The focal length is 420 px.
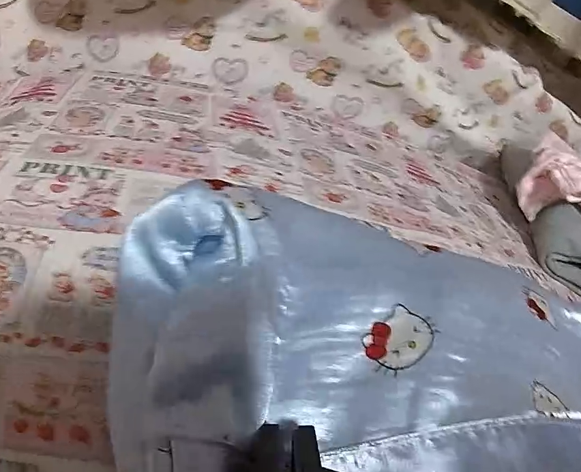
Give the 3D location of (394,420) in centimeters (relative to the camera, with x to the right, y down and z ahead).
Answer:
(3.5, 5.9, 12.5)

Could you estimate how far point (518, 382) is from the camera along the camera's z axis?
0.158m

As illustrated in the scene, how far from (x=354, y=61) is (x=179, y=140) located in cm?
22.7

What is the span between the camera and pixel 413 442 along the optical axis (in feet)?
0.397

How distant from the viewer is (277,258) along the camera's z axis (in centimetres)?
15.0

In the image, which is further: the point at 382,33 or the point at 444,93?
the point at 444,93

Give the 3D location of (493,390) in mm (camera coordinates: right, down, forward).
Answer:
(84, 59, 149)

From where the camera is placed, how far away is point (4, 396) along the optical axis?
0.333ft

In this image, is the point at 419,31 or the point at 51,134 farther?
the point at 419,31

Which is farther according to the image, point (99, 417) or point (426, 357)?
point (426, 357)

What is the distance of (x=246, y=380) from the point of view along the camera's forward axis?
113 millimetres

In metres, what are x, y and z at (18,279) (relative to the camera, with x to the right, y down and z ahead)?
(-0.106, 0.012, 0.139)

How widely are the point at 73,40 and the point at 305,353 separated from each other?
38.1 cm

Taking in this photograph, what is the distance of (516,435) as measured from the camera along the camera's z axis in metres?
0.135

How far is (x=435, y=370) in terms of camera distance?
14.6 centimetres

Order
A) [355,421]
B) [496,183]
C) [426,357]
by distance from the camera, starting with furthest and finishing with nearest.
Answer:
[496,183]
[426,357]
[355,421]

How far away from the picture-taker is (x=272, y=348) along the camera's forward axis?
0.127m

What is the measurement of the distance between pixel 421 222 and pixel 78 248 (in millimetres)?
232

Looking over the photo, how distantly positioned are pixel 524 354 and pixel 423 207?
0.171 meters

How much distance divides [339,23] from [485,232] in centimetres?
24.1

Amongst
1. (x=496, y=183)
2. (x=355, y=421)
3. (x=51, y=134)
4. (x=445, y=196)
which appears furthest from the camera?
(x=496, y=183)

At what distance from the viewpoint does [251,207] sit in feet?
0.523

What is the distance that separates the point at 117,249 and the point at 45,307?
0.044m
